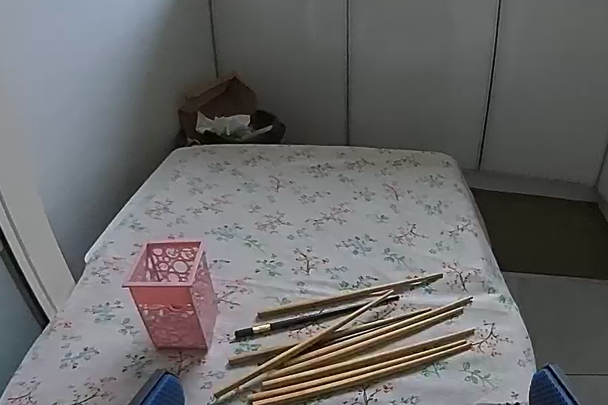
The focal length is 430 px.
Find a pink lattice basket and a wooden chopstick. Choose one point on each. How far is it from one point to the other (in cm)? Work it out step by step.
Pink lattice basket: pixel (171, 289), depth ≈ 38.6 cm
Wooden chopstick: pixel (421, 280), depth ≈ 54.0 cm
Difference across the image ≈ 26.2 cm
Depth difference = 54.0 − 38.6 = 15.4 cm
Distance = √(difference across the image² + depth difference²) = √(26.2² + 15.4²) = 30.4 cm
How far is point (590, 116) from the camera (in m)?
1.079
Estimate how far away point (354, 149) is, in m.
0.817
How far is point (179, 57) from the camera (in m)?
0.937
